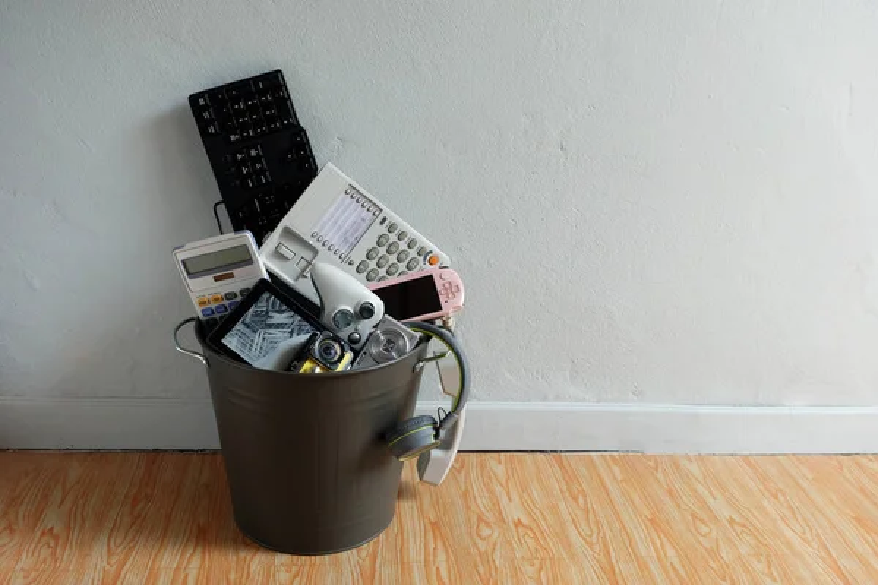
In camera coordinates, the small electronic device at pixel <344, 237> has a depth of 1.91 m.
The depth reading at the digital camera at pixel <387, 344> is 1.84 m.
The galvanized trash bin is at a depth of 1.84 m.
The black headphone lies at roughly 1.86 m from the camera.
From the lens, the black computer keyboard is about 1.93 m away.
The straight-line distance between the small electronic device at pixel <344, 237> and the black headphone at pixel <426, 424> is 0.29 m.
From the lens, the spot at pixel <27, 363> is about 2.10 m away.
